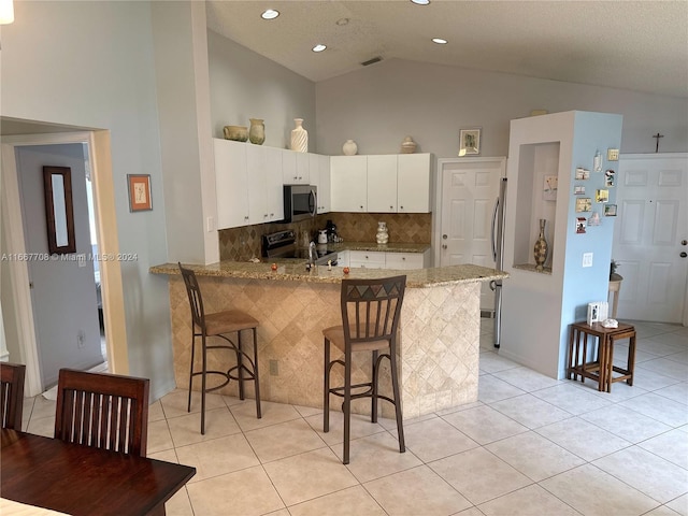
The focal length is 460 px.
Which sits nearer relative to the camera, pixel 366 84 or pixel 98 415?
pixel 98 415

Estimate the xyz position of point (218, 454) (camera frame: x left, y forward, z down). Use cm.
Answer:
(79, 293, 124)

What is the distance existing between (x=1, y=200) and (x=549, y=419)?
449cm

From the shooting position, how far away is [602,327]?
13.0ft

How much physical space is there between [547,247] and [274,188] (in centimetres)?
269

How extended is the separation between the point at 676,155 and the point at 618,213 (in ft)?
2.80

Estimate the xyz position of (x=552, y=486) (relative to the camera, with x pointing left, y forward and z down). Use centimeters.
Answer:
(-117, 261, 129)

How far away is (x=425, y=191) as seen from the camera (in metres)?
5.81

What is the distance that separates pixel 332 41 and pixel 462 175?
2.30 metres

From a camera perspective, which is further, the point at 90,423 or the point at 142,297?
the point at 142,297

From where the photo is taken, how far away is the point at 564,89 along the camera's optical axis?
5.39 m

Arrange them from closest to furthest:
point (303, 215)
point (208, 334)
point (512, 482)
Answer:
point (512, 482)
point (208, 334)
point (303, 215)

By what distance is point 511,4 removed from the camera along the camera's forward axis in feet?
10.3

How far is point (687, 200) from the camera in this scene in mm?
5355

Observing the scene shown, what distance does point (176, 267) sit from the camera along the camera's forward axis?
3631 millimetres

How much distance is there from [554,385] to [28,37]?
4.45m

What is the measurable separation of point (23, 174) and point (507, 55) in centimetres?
454

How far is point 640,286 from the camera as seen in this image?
566 cm

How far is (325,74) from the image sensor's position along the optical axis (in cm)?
609

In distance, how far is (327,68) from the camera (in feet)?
19.1

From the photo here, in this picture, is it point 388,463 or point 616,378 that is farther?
point 616,378

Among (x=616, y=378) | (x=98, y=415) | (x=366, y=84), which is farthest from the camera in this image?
(x=366, y=84)

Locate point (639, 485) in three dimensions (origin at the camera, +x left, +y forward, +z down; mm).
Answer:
(-1669, 2617, 1286)
